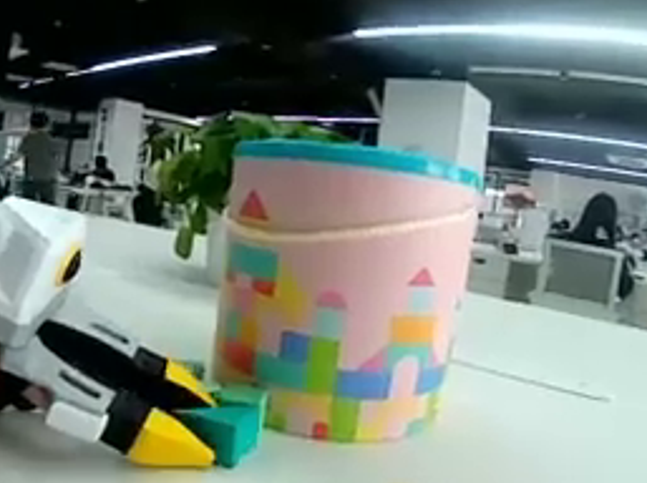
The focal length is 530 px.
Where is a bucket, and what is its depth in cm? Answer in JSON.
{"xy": [346, 237], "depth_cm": 33.8}
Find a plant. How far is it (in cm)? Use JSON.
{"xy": [195, 162], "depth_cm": 82.5}
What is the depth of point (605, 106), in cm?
482.7
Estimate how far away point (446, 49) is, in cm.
459.2
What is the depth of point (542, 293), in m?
2.546
